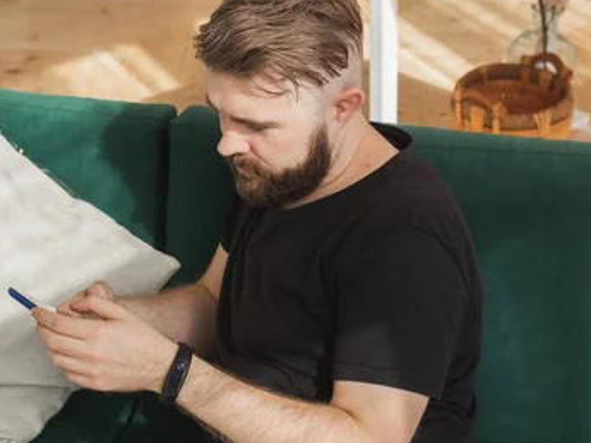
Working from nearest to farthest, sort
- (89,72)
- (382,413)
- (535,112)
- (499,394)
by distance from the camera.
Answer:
(382,413), (499,394), (535,112), (89,72)

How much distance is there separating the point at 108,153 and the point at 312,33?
23.7 inches

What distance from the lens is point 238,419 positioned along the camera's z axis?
165cm

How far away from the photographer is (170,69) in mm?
4041

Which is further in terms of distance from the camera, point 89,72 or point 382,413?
point 89,72

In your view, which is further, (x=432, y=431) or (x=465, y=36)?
(x=465, y=36)

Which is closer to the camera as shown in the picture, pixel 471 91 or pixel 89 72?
pixel 471 91

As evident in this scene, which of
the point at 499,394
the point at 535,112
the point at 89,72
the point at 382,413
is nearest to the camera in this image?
the point at 382,413

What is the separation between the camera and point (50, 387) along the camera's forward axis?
2.10 meters

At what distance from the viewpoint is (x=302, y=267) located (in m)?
1.78

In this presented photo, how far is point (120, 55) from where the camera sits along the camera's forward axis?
13.6 feet

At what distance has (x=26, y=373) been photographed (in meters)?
2.10

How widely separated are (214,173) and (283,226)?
302 mm

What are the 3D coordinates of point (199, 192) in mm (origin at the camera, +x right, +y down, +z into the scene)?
(-152, -46, 2109)

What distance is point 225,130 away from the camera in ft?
5.77

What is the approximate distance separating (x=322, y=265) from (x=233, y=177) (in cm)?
27

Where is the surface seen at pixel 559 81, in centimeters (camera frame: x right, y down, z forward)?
(60, -32, 306)

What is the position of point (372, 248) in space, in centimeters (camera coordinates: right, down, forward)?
(10, 3, 168)

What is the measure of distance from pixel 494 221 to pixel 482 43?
89.2 inches

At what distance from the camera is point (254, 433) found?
5.41 feet

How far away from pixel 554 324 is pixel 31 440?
83 cm

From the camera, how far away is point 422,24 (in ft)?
13.9

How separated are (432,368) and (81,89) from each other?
2.53 m
